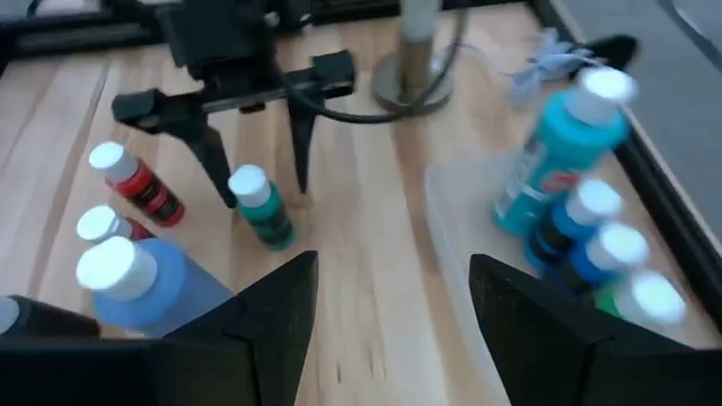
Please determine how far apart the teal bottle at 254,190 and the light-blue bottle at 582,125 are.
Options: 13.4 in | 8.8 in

8.8 in

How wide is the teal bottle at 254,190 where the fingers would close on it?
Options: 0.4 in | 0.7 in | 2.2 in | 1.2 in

1.2 in

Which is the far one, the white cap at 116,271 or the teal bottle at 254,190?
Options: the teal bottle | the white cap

the teal bottle

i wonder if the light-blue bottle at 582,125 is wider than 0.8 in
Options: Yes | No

Yes

